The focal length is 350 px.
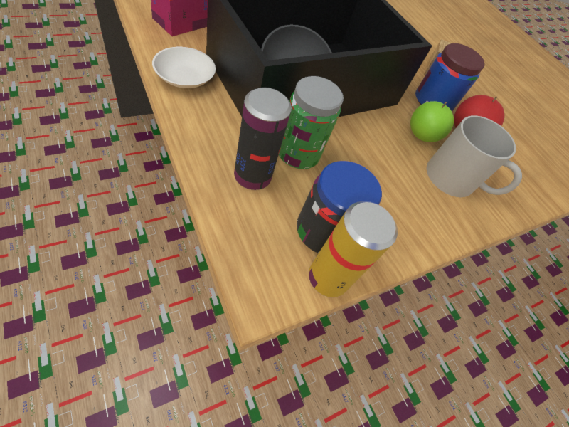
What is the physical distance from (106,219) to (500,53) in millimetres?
1350

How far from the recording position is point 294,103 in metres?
0.448

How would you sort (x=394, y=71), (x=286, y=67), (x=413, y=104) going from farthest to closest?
1. (x=413, y=104)
2. (x=394, y=71)
3. (x=286, y=67)

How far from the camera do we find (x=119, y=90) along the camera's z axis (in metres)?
1.491

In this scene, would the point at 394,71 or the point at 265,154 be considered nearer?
the point at 265,154

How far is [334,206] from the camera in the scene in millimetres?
373

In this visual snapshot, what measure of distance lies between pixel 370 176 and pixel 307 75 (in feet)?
0.610

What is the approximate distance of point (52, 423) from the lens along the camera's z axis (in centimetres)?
97.2

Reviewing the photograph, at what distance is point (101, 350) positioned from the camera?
1091 millimetres

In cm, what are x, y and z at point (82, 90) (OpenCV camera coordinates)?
(-94.3, -57.2, 164.6)

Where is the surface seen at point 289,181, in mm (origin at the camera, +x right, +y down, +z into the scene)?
(7, -47, 508)

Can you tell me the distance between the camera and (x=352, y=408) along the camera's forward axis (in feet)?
3.777

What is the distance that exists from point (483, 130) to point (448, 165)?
0.277ft

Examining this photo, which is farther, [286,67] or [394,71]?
[394,71]

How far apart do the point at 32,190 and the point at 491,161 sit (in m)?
1.492

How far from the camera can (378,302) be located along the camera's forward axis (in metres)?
1.378

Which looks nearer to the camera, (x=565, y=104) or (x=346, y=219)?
(x=346, y=219)

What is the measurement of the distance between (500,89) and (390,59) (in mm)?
387

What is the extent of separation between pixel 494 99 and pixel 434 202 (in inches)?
8.63

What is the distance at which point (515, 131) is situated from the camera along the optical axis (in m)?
0.698

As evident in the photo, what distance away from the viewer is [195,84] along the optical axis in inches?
21.38

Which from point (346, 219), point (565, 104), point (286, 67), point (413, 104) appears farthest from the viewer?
point (565, 104)

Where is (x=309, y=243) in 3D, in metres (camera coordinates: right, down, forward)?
(0.031, 0.038, 0.442)
